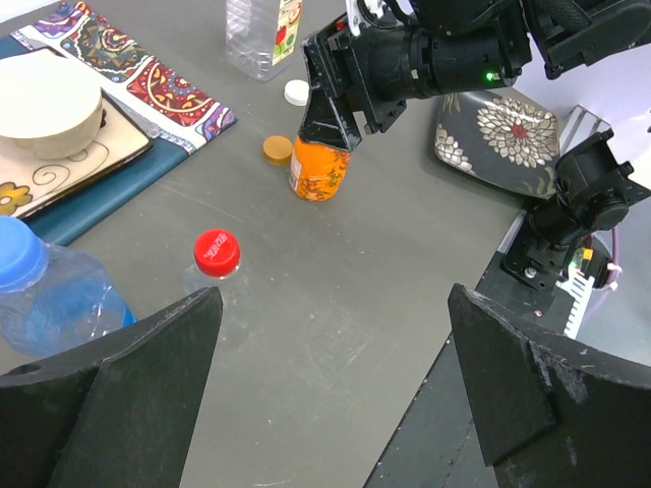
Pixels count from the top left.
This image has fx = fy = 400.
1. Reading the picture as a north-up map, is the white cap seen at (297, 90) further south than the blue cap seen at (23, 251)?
no
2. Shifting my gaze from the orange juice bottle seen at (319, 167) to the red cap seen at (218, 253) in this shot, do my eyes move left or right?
left
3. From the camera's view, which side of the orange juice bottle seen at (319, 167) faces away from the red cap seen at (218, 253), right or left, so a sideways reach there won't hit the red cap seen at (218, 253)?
right
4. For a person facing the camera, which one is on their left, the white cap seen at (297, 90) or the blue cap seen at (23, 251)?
the white cap
